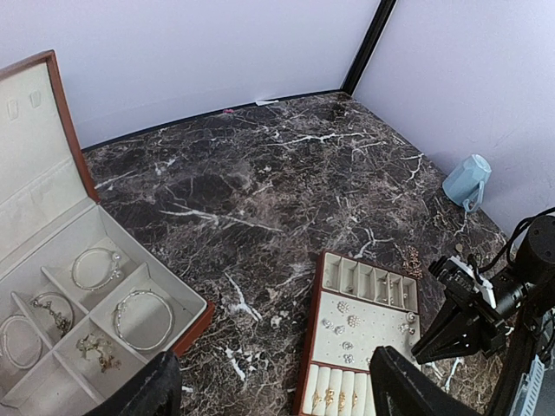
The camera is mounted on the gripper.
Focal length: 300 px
Query: Would `dist(the marble @ 238,195) < dist(the mixed jewelry @ 114,272)` evaluate to true, with dist measured from the camera?
Result: no
Query: Looking at the front of a transparency of this image, is the marble @ 238,195 on the left or right of the mixed jewelry @ 114,272?
Result: right
Query: For the marble @ 238,195 and the mixed jewelry @ 114,272 to be equally far from the camera by moving only the mixed jewelry @ 114,272, should the mixed jewelry @ 114,272 go toward the camera or away from the camera?
Result: away from the camera
Query: If this photo were rotated a quarter turn clockwise, would the marble @ 238,195 end up below or above the mixed jewelry @ 114,272?
Result: below
Query: If the camera were level and pointing due south, would the box @ 53,218 be toward the east or west?
Result: east
